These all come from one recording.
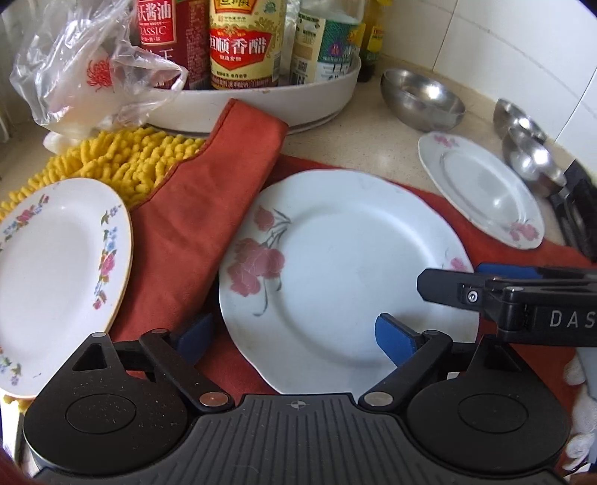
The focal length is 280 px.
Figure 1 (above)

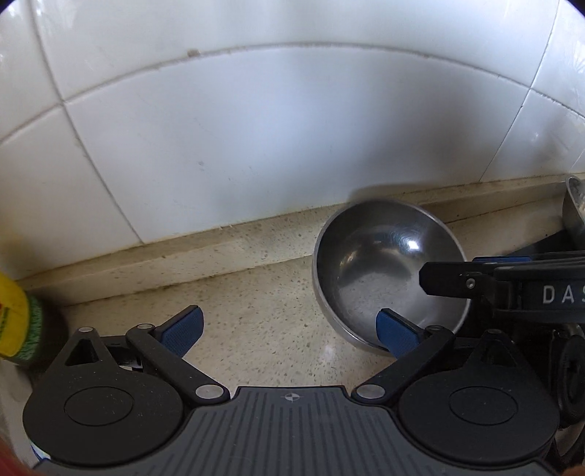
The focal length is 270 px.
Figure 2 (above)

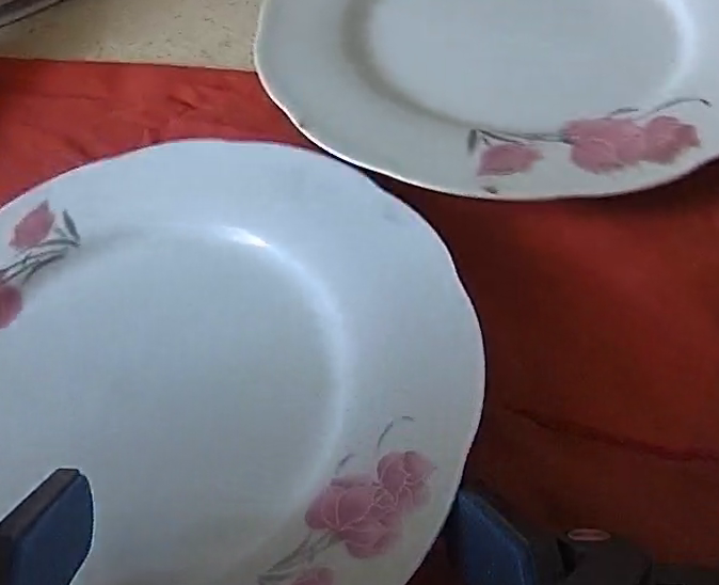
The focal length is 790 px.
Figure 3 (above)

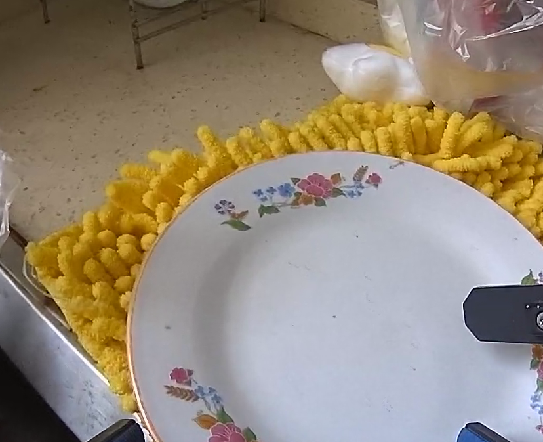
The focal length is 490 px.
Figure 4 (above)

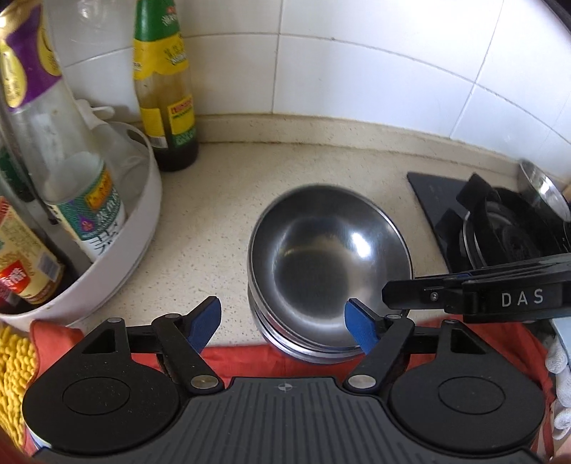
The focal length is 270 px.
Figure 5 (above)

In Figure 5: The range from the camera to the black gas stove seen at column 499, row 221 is 31 centimetres.
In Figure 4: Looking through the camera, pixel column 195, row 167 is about 21 centimetres away.
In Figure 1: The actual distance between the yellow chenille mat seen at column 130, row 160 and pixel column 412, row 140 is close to 30 centimetres.
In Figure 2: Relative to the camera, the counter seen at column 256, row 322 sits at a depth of 20 centimetres.
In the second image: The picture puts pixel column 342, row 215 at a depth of 18 centimetres.
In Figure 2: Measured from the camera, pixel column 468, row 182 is 23 centimetres away.
